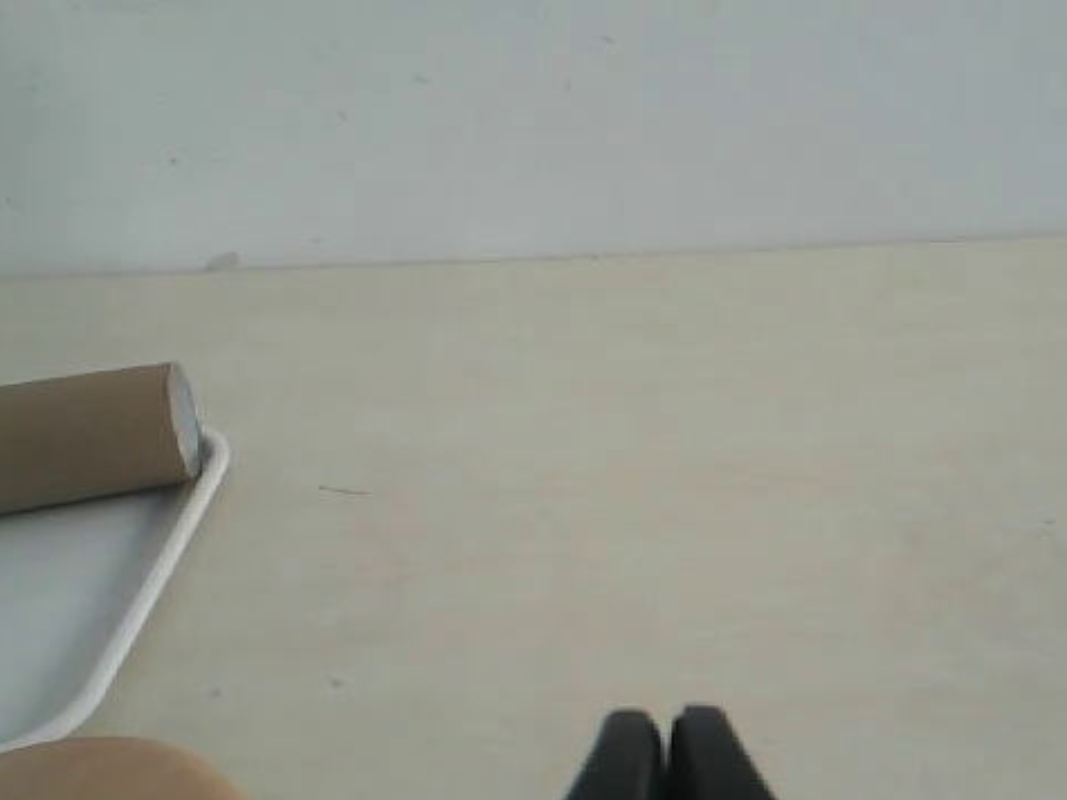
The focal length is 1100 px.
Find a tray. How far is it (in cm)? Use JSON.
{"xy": [61, 583], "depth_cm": 41.6}
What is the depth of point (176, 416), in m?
0.447
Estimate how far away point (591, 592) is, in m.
0.404
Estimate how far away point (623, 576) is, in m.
0.412
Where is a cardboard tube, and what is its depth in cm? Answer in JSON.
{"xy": [106, 432], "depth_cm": 43.7}
